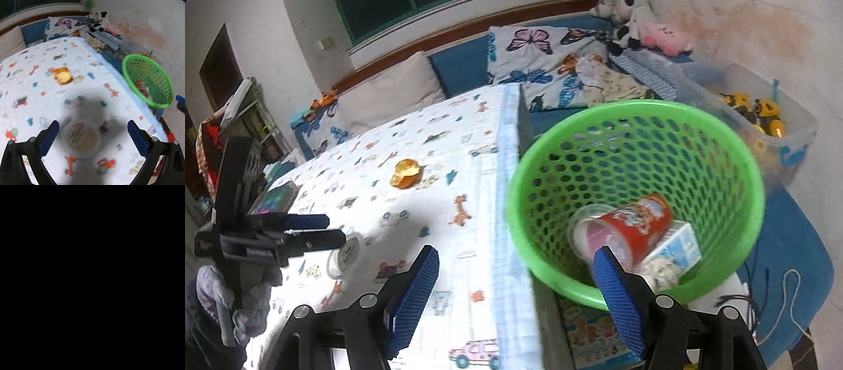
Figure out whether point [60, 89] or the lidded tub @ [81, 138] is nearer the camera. The lidded tub @ [81, 138]
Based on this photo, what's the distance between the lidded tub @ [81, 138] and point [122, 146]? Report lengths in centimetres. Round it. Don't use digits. Nine centimetres
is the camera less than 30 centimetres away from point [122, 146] Yes
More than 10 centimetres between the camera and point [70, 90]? Yes
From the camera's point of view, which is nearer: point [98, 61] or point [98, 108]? Point [98, 108]
